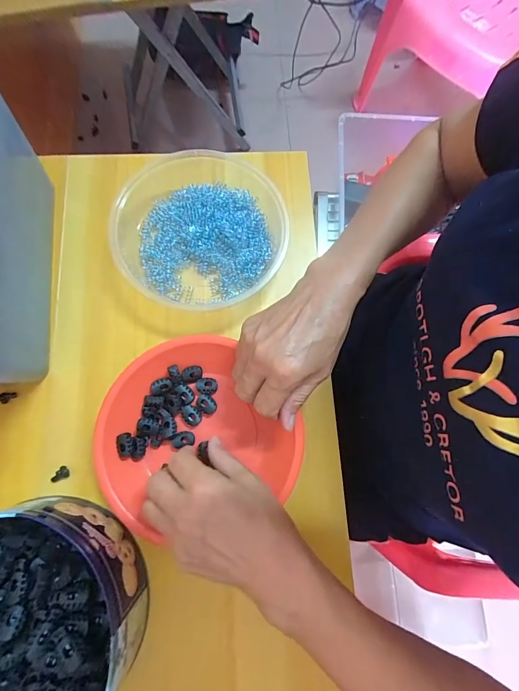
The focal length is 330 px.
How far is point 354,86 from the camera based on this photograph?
1127 mm

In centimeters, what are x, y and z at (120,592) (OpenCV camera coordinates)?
(-11.2, 19.8, 26.2)

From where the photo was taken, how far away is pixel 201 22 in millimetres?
934

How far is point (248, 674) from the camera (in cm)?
31.3

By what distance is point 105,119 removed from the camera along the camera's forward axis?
1.198m

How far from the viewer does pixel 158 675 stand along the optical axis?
306 millimetres

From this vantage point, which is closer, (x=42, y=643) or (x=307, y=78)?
(x=42, y=643)

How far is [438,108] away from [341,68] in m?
0.385

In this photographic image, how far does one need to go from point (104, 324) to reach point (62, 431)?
0.388ft

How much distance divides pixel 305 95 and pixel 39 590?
1.343 m

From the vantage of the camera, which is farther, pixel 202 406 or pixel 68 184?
pixel 68 184

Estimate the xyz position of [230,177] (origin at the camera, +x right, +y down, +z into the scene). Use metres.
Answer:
(-0.034, -0.197, 0.383)

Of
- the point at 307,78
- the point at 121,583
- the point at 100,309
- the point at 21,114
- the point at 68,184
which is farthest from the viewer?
the point at 307,78

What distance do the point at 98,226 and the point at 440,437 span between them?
46.9cm

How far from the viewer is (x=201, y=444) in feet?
1.089

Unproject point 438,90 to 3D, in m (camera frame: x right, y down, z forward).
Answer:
(0.613, -0.875, 1.120)

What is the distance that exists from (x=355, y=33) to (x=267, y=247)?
115.6cm

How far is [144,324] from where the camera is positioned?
36.0 cm

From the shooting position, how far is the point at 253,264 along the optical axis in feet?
1.215

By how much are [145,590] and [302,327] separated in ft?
0.912

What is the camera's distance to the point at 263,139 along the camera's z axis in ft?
3.637

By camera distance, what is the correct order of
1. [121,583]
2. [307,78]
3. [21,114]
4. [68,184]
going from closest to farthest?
1. [121,583]
2. [68,184]
3. [21,114]
4. [307,78]

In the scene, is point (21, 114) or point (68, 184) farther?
point (21, 114)
